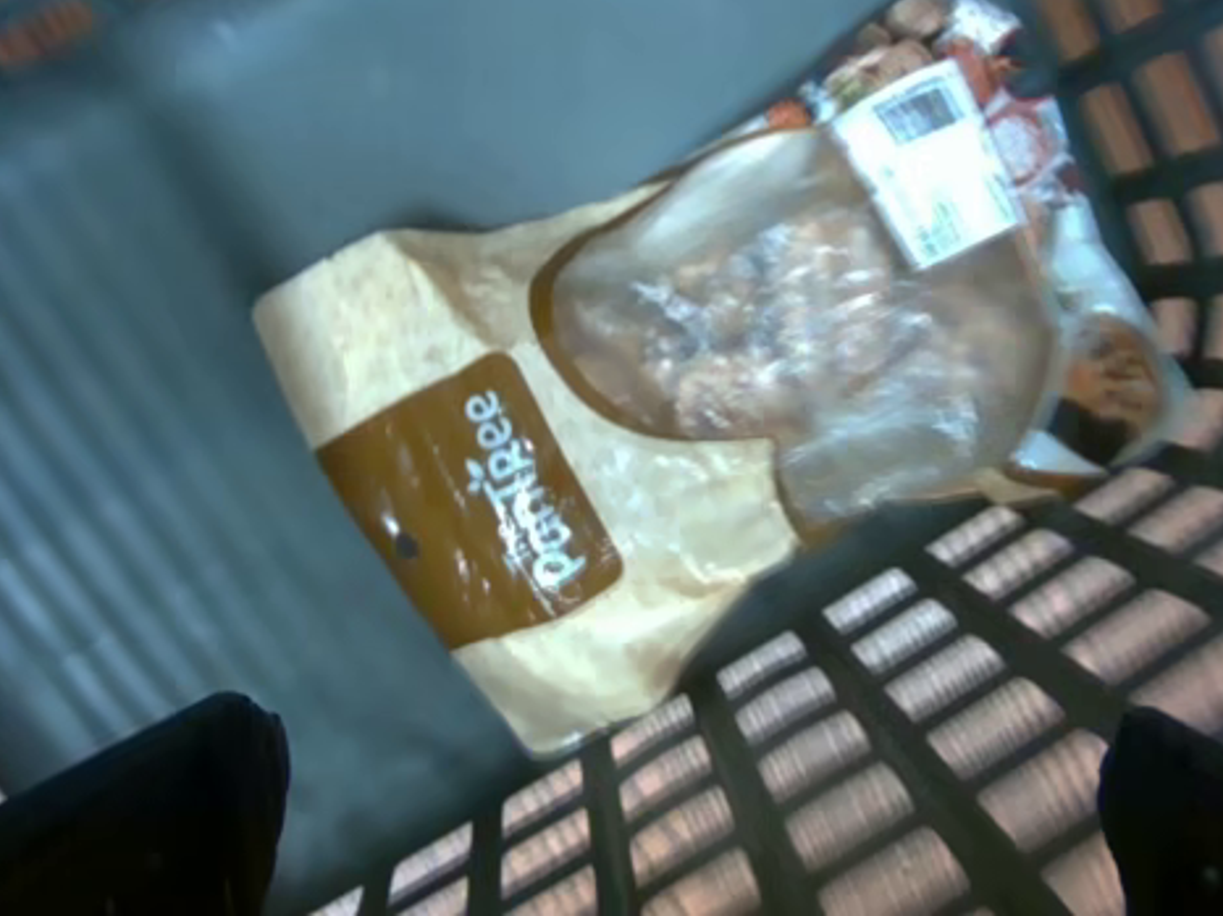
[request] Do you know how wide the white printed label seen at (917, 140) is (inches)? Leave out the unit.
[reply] 1.3
